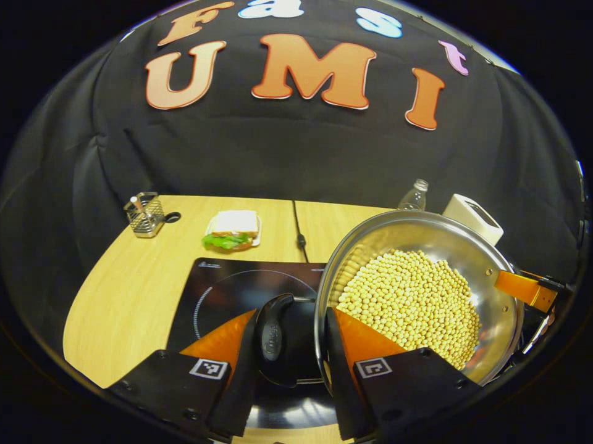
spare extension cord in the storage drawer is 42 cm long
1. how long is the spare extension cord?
42 cm
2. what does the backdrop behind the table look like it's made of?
Dark fabric
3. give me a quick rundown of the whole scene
A gripper with orange and black fingers is over a wooden table with a black cooktop, next to a metal pan full of small pale yellow beads or beans. A sandwich with lettuce, a small wire holder, a clear bottle and a white boxy item sit around it. Behind is a dark cloth with big colorful letters spelling Fast UMI.
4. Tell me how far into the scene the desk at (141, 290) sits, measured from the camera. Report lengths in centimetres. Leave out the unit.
28.9
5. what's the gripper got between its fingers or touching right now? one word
Pan
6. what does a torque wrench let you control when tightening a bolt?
The tightening torque applied
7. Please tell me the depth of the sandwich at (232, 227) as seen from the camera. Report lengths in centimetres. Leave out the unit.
45.3
